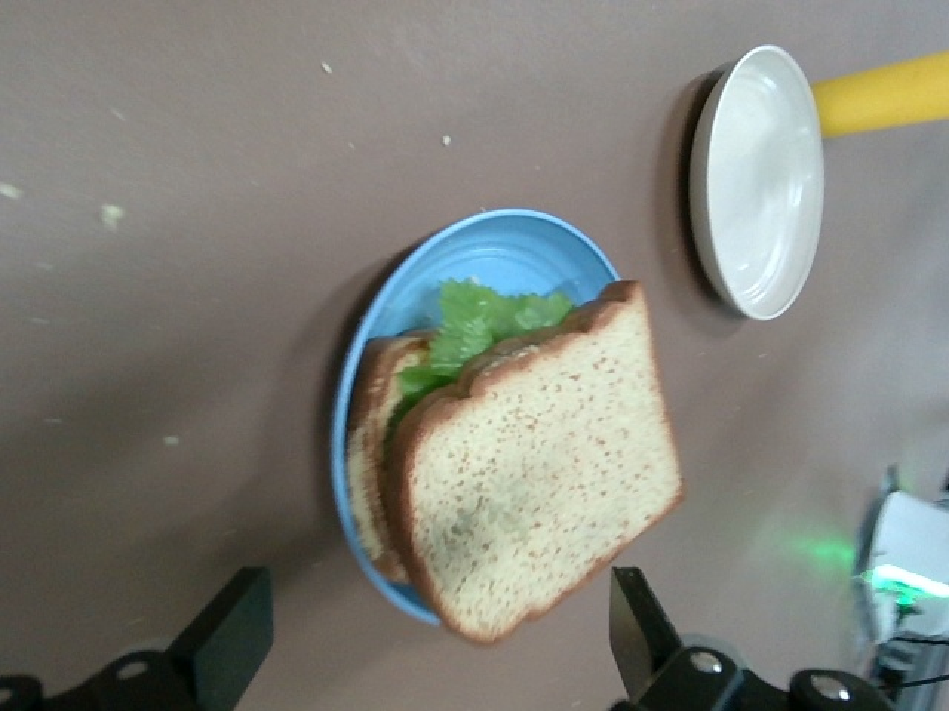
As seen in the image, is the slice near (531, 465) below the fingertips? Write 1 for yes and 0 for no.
0
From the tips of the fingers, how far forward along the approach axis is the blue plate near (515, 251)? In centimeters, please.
13.5 centimeters
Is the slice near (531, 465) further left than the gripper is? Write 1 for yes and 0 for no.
0
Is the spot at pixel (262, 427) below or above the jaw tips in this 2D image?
above
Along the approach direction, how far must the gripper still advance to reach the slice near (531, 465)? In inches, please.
2.8 inches
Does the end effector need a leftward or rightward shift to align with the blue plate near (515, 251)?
right
